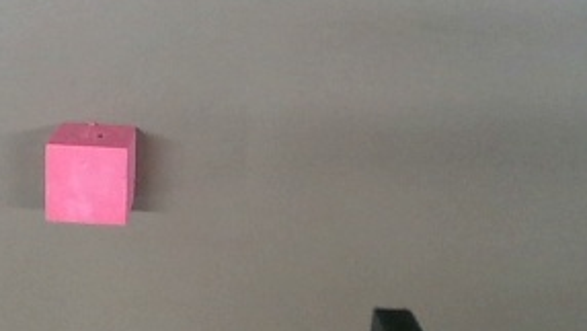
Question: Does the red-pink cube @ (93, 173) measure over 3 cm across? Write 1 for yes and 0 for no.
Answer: 1

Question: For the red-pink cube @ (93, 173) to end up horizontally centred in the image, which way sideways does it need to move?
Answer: right

